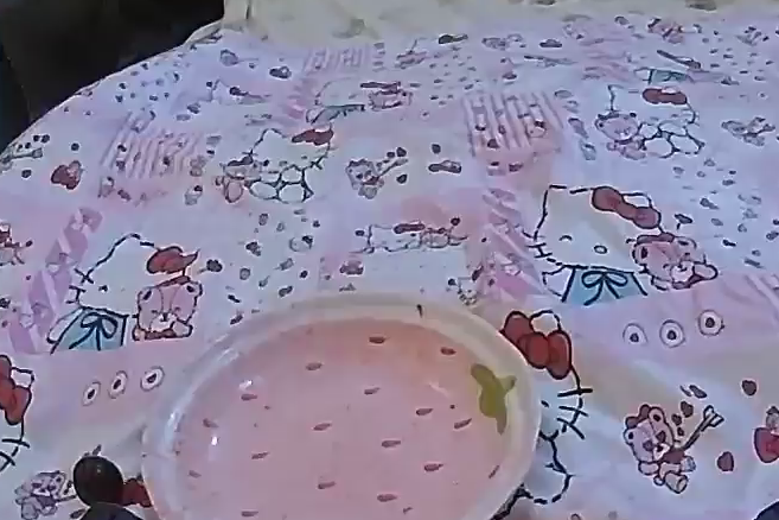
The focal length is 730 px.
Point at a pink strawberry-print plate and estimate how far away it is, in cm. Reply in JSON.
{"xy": [348, 435], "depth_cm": 37.7}
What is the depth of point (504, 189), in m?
0.55
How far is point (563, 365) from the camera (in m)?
0.39
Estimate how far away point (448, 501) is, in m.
0.33
